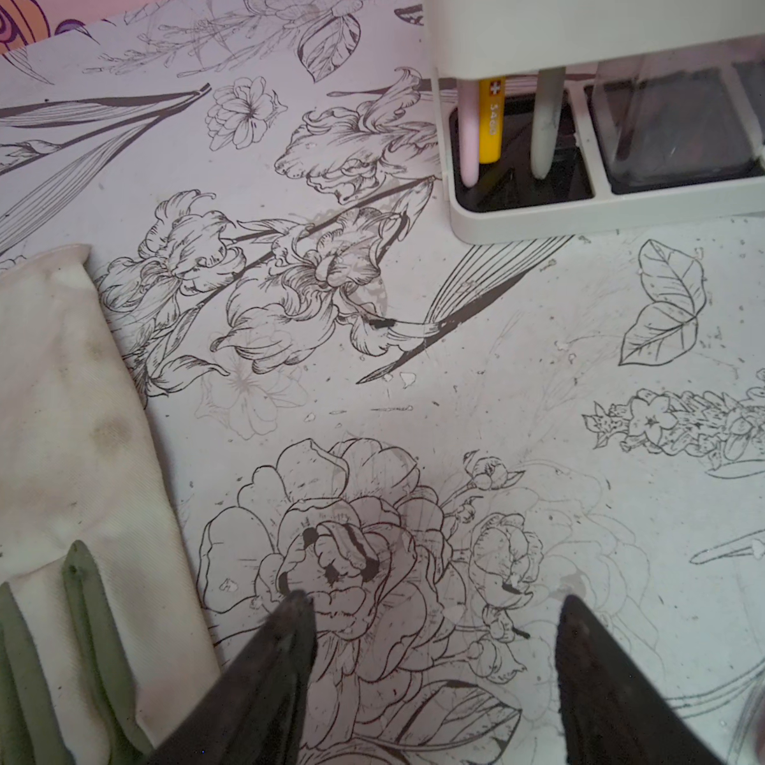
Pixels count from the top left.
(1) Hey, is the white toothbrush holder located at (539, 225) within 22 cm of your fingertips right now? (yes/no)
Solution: Yes.
